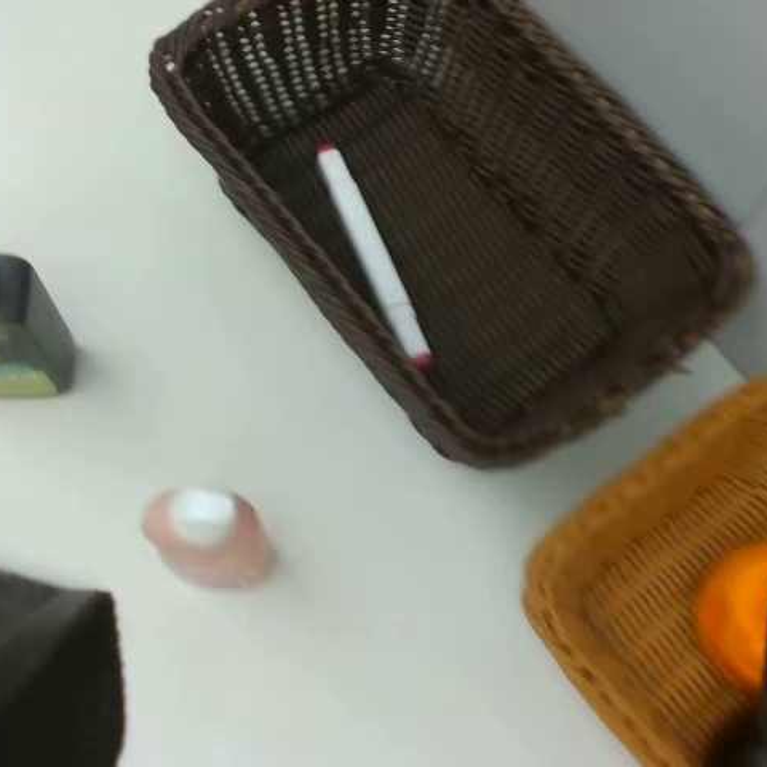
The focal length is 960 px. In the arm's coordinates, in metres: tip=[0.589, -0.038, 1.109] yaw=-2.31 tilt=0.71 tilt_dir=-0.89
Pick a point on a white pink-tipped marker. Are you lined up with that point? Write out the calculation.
White pink-tipped marker: at (371, 250)
Where the gripper would land if lowered vertically: (324, 687)
Gap right in the picture ≈ 0.019 m
Gap up in the picture ≈ 0.234 m
Picture right, in the arm's axes = (cos(yaw), sin(yaw)) = (cos(-2.31), sin(-2.31)) = (-0.674, -0.739)
Picture up, in the arm's axes = (-sin(yaw), cos(yaw)) = (0.739, -0.674)
Move = gap right × picture right + gap up × picture up = 0.019 × (-0.674, -0.739) + 0.234 × (0.739, -0.674) = (0.160, -0.172) m
Target = tip + move = (0.589, -0.038) + (0.160, -0.172) = (0.749, -0.210) m
Distance to move = √(0.160² + (-0.172)²) = 0.235 m
Lined up (within 0.02 m)? 0.235 ≥ 0.02, so no
